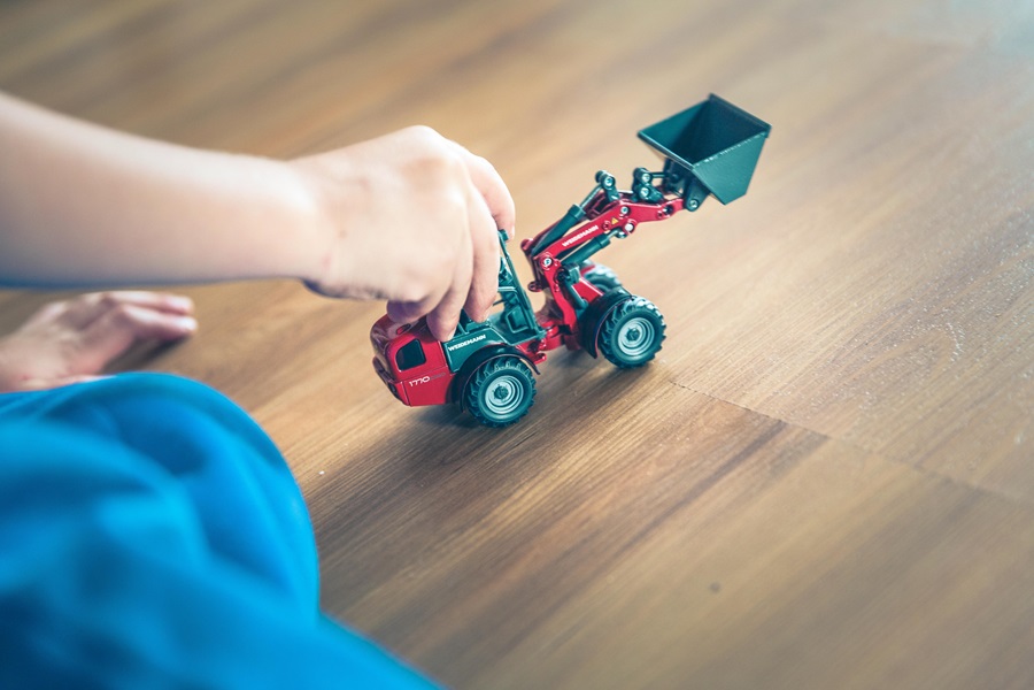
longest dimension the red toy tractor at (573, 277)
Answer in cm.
15.7 cm

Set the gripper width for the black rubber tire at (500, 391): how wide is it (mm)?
26 mm

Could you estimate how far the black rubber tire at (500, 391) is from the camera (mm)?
560 mm

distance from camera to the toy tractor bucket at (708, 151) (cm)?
58.0 cm

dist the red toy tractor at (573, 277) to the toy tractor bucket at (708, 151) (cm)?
6.9 cm

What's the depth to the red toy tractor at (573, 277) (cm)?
56.5 cm

